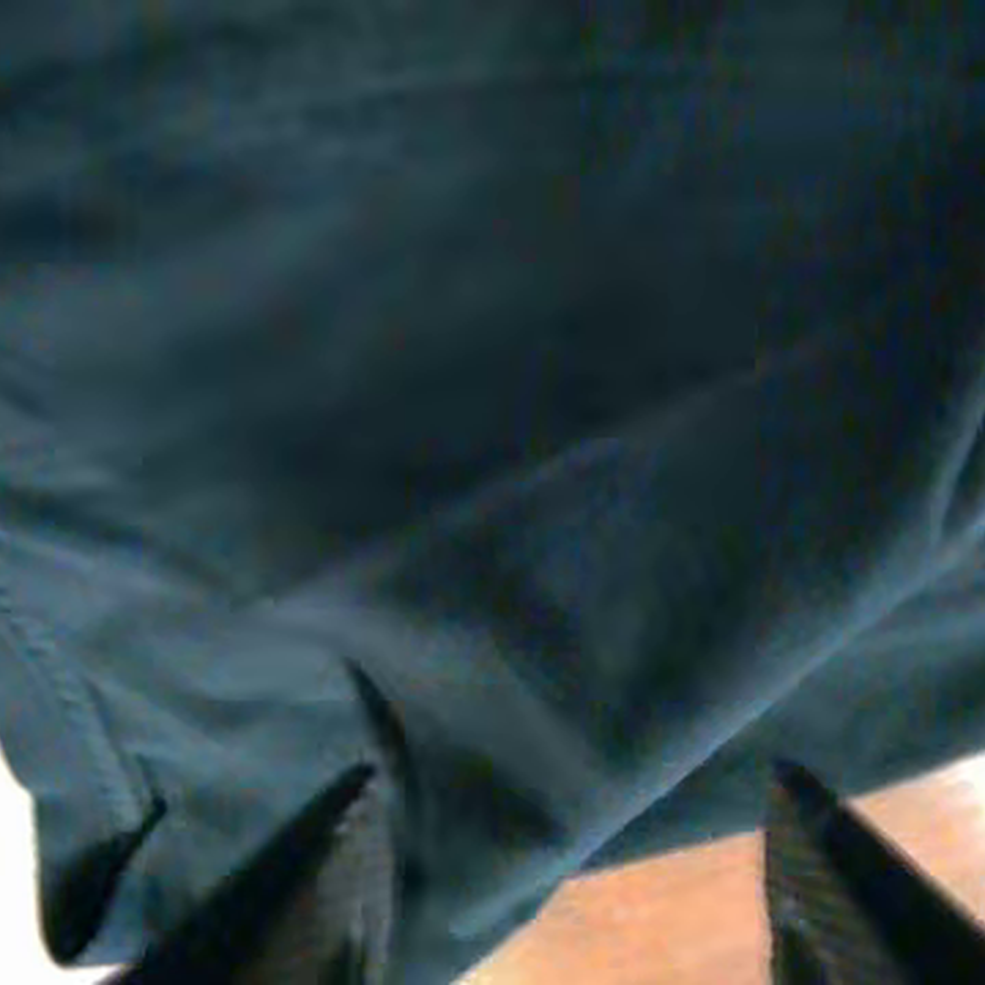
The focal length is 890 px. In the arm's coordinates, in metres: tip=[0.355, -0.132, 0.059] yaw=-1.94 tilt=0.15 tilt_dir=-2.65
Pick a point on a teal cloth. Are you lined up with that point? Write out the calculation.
Teal cloth: pixel (608, 411)
Going straight down, the gripper lands at: (537, 486)
Gap right in the image ≈ 0.012 m
Gap up in the image ≈ 0.013 m
Image right, in the arm's axes = (cos(yaw), sin(yaw)) = (cos(-1.94), sin(-1.94)) = (-0.361, -0.933)
Image up, in the arm's axes = (-sin(yaw), cos(yaw)) = (0.933, -0.361)
Move = gap right × image right + gap up × image up = 0.012 × (-0.361, -0.933) + 0.013 × (0.933, -0.361) = (0.008, -0.016) m
Target = tip + move = (0.355, -0.132) + (0.008, -0.016) = (0.363, -0.148) m
Length of the move = √(0.008² + (-0.016)²) = 0.018 m
Lined up (within 0.02 m)? 0.018 < 0.02, so yes
